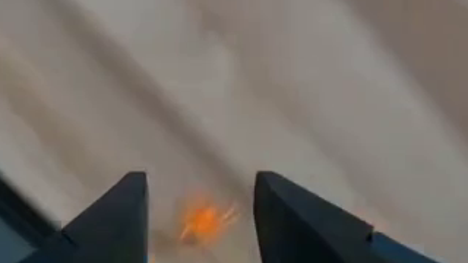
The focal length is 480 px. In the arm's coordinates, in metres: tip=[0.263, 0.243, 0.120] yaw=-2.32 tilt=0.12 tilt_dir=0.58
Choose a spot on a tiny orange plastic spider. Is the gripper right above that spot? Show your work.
Tiny orange plastic spider: at (208, 219)
Spot straight below the gripper: (217, 63)
Error right in the picture ≈ -0.002 m
Error up in the picture ≈ -0.086 m
Picture right, in the arm's axes = (cos(yaw), sin(yaw)) = (cos(-2.32), sin(-2.32)) = (-0.681, -0.732)
Picture up, in the arm's axes = (-sin(yaw), cos(yaw)) = (0.732, -0.681)
Move = error right · picture right + error up · picture up = -0.002 · (-0.681, -0.732) + (-0.086) · (0.732, -0.681) = (-0.062, 0.060) m
New position = tip + move = (0.263, 0.243) + (-0.062, 0.060) = (0.201, 0.303) m
Length of the move = √((-0.062)² + 0.060²) = 0.086 m
Lined up (within 0.02 m)? 0.086 ≥ 0.02, so no
